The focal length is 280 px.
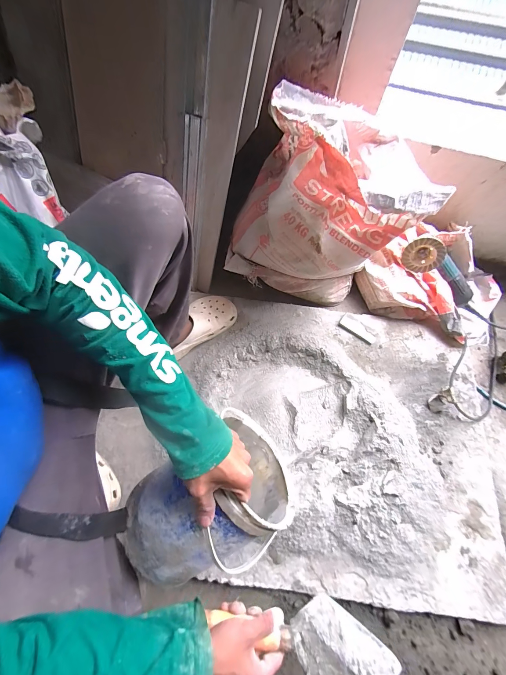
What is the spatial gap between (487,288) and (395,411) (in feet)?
1.648

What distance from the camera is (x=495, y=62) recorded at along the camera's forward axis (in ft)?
4.640

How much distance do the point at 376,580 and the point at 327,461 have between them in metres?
0.235

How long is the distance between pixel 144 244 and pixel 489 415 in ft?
2.931

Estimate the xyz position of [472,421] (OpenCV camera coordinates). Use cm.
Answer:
(53.4, 20.4, 68.7)

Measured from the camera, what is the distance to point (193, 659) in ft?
1.089

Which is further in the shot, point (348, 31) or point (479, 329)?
point (479, 329)

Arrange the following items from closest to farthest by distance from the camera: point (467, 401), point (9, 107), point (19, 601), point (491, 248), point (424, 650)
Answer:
point (19, 601)
point (9, 107)
point (424, 650)
point (467, 401)
point (491, 248)

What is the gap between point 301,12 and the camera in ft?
1.606

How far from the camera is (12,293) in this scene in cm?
22.7

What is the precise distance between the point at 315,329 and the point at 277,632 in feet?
1.952

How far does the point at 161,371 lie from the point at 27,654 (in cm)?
31.4

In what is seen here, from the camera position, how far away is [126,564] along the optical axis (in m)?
0.419

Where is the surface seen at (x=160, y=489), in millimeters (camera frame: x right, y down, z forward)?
(-129, 212, 395)

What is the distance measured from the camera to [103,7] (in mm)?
582

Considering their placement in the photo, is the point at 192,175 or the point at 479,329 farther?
the point at 479,329

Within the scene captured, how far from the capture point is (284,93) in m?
0.519

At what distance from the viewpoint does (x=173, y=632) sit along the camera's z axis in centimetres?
35.4

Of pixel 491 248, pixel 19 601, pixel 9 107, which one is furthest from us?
pixel 491 248

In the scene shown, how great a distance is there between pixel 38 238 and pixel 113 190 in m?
0.110

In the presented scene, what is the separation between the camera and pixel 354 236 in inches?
21.40

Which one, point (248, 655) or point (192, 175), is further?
point (192, 175)

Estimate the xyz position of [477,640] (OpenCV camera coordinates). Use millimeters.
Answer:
(437, 588, 549)
